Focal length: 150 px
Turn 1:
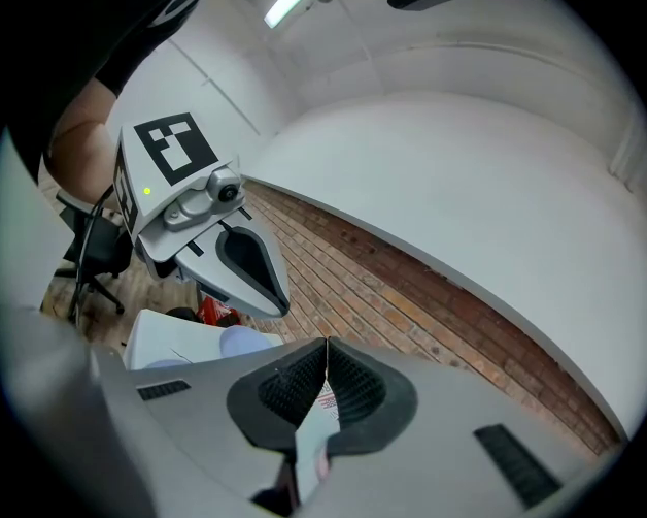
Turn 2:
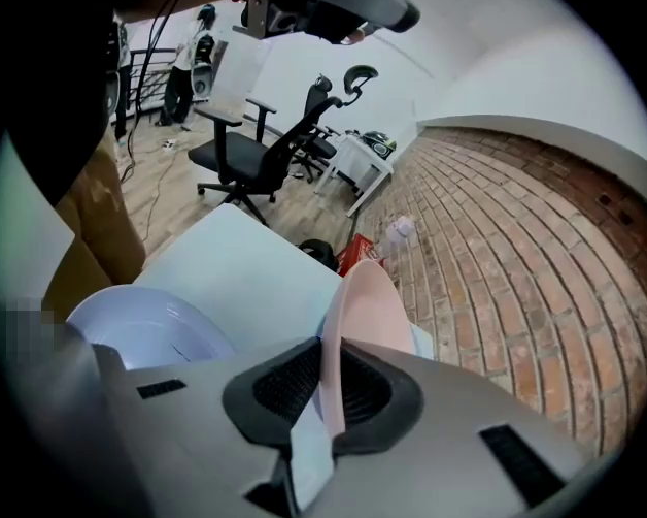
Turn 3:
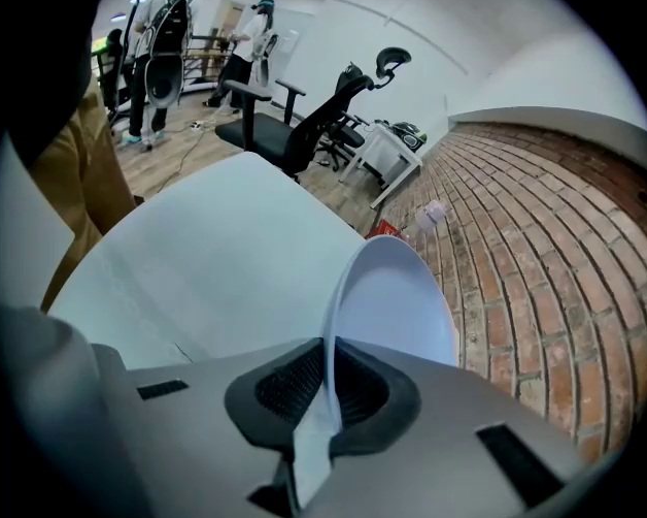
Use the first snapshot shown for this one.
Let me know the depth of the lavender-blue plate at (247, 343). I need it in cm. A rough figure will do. The lavender-blue plate at (247, 343) sits 53 centimeters from the camera.
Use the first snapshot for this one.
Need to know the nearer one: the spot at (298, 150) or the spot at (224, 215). In the depth comparison of the spot at (298, 150) and the spot at (224, 215), the closer one is the spot at (224, 215).
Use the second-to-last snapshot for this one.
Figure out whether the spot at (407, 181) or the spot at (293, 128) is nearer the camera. Comparing the spot at (293, 128) with the spot at (407, 181), the nearer to the camera is the spot at (293, 128).
